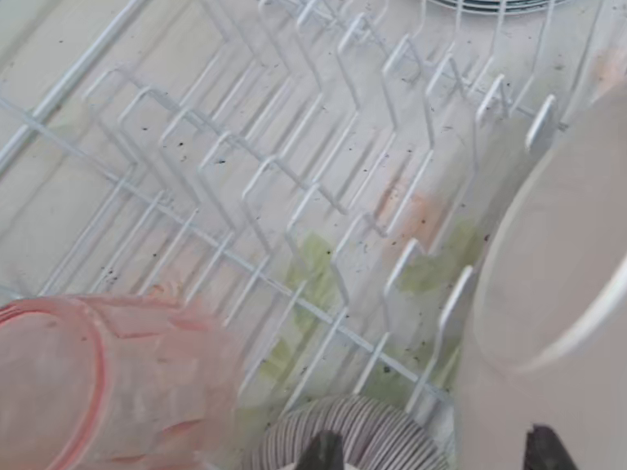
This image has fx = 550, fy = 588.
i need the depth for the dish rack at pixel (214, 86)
37.9 cm

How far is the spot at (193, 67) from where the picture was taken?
38.8 cm

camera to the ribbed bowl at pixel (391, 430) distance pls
24.6 cm

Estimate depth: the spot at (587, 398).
14.5 cm

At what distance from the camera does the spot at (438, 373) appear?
29.2 cm

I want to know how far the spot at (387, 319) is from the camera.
30.6 cm

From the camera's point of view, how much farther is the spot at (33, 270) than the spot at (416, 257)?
7.0 cm

